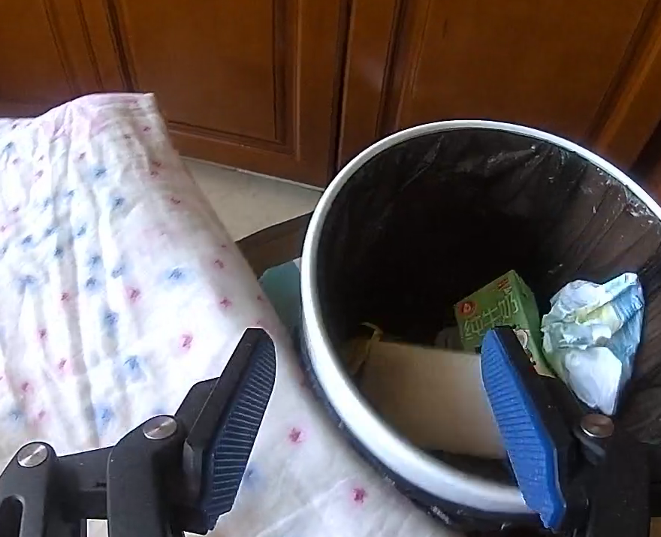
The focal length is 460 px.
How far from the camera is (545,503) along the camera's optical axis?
0.067 meters

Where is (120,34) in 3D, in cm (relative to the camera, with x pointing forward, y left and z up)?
(57.2, 30.7, 31.8)

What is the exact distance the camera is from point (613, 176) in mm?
233

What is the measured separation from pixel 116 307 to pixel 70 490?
5.70 inches

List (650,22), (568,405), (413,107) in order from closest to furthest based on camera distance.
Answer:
1. (568,405)
2. (650,22)
3. (413,107)

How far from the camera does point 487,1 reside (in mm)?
464

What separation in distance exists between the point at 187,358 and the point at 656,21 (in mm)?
613

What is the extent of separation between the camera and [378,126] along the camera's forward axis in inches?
25.63

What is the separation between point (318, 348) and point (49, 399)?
121mm

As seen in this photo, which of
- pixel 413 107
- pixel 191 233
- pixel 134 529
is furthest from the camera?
pixel 413 107

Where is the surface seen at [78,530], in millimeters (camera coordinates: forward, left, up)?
(69, 47, -49)

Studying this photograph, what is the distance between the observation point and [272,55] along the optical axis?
0.576m

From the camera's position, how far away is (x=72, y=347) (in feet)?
0.628

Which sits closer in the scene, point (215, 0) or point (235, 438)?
point (235, 438)

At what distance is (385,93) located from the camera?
60.2 cm

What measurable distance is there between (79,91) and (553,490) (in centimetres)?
81.8

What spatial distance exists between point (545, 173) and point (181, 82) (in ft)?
1.823

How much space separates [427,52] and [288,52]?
17.7cm

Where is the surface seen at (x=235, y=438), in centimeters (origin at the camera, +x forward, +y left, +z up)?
(9.6, 2.0, -3.6)

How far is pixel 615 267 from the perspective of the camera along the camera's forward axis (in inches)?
9.53

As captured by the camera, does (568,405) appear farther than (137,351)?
No

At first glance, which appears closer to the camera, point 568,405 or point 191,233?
point 568,405

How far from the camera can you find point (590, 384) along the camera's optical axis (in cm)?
23.4
